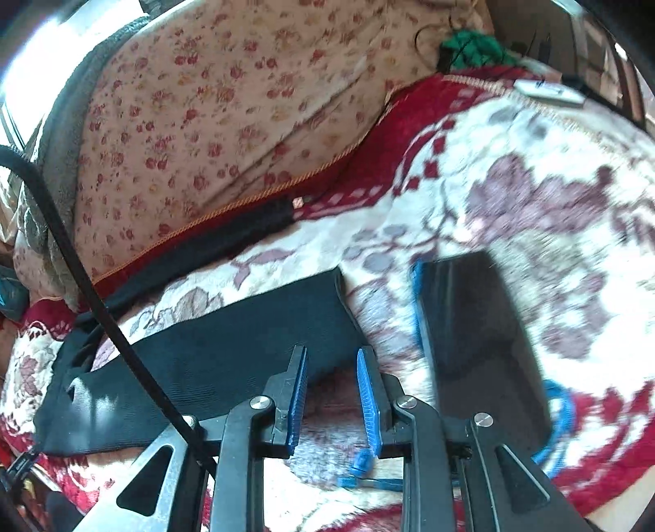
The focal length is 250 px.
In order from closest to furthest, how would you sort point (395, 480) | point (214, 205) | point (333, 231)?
point (395, 480) < point (333, 231) < point (214, 205)

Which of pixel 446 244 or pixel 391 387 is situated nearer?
pixel 391 387

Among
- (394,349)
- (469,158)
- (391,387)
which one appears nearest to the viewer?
(391,387)

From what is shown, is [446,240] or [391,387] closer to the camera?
[391,387]

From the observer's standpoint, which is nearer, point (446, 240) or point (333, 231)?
point (446, 240)

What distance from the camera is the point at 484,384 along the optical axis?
0.405ft

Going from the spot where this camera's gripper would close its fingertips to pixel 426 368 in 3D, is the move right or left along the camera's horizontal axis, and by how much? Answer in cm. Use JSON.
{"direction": "right", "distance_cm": 6.2}

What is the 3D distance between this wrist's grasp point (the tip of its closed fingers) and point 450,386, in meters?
0.07

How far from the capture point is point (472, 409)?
117mm

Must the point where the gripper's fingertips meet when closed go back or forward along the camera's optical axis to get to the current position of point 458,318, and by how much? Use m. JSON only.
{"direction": "forward", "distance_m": 0.026}

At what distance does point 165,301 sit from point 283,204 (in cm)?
20.5

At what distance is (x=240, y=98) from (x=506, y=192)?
42.8 centimetres

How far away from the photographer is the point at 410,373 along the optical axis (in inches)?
5.91

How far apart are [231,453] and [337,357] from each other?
8.9 cm

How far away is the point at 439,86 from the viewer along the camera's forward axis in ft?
0.76

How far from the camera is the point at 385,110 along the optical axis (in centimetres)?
31.3

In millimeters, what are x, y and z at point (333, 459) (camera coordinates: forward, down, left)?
(127, 101, -3)

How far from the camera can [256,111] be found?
13.04 inches

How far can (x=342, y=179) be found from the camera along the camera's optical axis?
0.35 metres

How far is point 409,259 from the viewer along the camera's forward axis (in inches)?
8.40

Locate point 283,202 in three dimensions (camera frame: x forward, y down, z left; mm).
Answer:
(343, -126, 65)

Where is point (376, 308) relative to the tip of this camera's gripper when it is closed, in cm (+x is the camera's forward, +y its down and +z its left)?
(5.4, -2.3, -3.3)

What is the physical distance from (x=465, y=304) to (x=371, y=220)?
0.492ft

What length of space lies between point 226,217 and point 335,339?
1.083 feet

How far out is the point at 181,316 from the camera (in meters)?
0.23

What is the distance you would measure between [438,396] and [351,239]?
0.17 metres

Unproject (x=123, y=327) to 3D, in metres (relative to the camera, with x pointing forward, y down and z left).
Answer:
(0.275, 0.054, 0.302)
